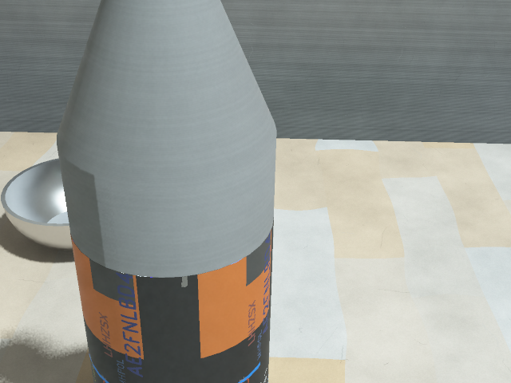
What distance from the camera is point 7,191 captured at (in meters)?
0.479

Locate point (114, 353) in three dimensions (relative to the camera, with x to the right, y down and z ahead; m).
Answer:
(-0.052, 0.060, 0.242)

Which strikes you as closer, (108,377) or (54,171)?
(108,377)

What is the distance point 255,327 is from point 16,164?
0.412 meters

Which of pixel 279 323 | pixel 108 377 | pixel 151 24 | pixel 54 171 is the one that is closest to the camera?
pixel 151 24

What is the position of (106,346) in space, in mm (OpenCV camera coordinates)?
(-55, 57, 243)

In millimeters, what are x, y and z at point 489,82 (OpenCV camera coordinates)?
(280, -130, 787)

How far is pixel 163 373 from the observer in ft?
0.785

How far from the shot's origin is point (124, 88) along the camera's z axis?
196 millimetres

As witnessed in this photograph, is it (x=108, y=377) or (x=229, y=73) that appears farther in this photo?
(x=108, y=377)

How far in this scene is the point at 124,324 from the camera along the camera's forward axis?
0.758ft

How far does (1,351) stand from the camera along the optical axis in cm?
39.4

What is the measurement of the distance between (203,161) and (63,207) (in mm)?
348

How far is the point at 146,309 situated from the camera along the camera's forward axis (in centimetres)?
22.4

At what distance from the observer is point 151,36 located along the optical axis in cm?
19.3

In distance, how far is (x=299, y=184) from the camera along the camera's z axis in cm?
57.0

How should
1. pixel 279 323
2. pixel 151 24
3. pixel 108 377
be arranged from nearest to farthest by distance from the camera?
pixel 151 24, pixel 108 377, pixel 279 323

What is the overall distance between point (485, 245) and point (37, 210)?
34.1 centimetres

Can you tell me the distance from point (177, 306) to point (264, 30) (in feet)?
1.919

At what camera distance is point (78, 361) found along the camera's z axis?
1.273 feet

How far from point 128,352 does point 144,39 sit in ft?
0.370

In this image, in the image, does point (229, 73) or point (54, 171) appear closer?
point (229, 73)

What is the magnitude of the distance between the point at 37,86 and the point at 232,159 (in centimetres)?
66.3
